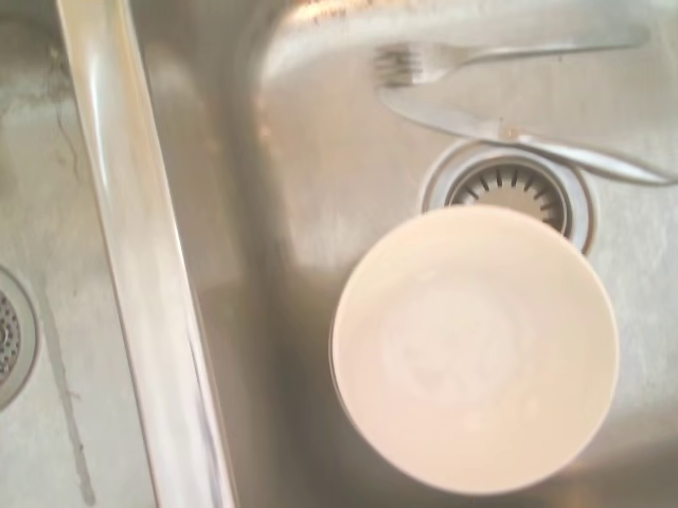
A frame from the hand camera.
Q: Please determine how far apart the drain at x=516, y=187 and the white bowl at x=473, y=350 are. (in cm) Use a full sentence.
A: From the drain at x=516, y=187 to the white bowl at x=473, y=350 it is 14.0 centimetres.
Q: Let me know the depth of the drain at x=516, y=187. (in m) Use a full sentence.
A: The drain at x=516, y=187 appears at a camera distance of 0.449 metres.
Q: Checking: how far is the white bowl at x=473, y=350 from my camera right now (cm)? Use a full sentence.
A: Relative to the camera, the white bowl at x=473, y=350 sits at a depth of 36.7 centimetres.
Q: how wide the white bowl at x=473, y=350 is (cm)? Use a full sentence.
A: Width-wise, the white bowl at x=473, y=350 comes in at 15.0 centimetres.
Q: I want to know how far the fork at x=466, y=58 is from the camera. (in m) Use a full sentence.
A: The fork at x=466, y=58 sits 0.448 metres from the camera.
